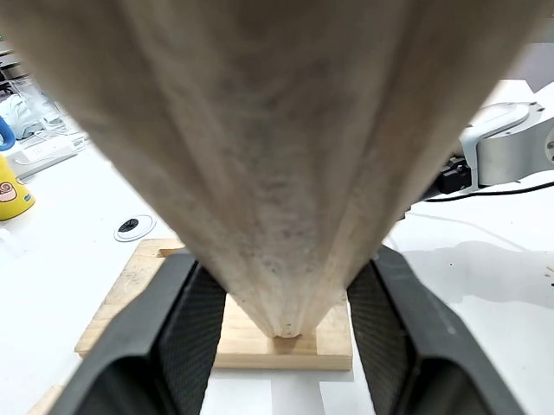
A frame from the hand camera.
please estimate depth for pixel column 13, row 375
I need it in centimeters.

22.7 cm.

Determine whether pixel column 512, row 292 or pixel column 76, row 273 is closer to the camera.

Pixel column 512, row 292.

What's the distance to pixel column 26, row 337 from the camera position in centimeters?

25.4 cm.

Depth comparison between pixel column 484, row 142 and pixel column 104, row 180: which is farther?

Pixel column 104, row 180.

9 cm: is pixel column 117, row 294 farther than that from the camera? Reply YES or NO.

YES.

Now find how far pixel column 484, row 142 is from pixel column 104, row 180. I need it in centimeters.

53.0 cm.

